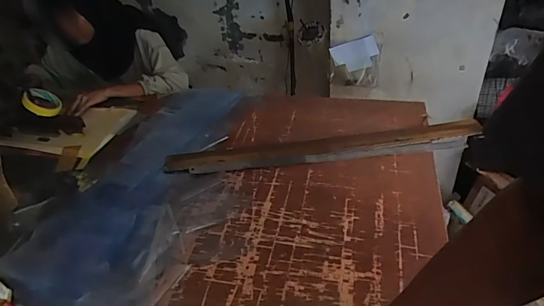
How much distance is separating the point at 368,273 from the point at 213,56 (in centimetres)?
127.8

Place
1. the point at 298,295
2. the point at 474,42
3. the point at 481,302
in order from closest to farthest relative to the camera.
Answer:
the point at 481,302 → the point at 298,295 → the point at 474,42

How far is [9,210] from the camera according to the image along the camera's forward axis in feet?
2.624

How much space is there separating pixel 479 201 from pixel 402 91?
18.17 inches

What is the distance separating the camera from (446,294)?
0.383 metres

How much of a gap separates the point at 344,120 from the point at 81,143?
710 millimetres

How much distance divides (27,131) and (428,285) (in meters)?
1.139

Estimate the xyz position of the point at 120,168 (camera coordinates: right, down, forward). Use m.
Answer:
(-0.342, 0.035, 0.879)

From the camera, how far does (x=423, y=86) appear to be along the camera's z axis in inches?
44.49

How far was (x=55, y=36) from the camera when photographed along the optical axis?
51.67 inches

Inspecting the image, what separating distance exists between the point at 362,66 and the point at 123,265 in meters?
0.876

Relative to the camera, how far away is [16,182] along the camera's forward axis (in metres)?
0.924

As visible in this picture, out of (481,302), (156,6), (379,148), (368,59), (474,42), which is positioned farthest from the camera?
(156,6)

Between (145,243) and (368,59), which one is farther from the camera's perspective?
(368,59)

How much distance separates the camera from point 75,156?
1016mm

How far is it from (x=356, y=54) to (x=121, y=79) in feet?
2.970

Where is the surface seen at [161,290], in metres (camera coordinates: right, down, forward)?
(-0.184, 0.228, 0.645)

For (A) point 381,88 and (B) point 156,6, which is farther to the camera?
(B) point 156,6

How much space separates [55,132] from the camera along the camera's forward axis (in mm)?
1103

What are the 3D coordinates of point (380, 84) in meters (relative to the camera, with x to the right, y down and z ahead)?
(0.329, -0.207, 1.180)

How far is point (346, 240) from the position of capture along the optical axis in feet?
2.283

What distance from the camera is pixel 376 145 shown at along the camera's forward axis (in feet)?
2.972

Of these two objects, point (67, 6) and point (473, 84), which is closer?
point (473, 84)
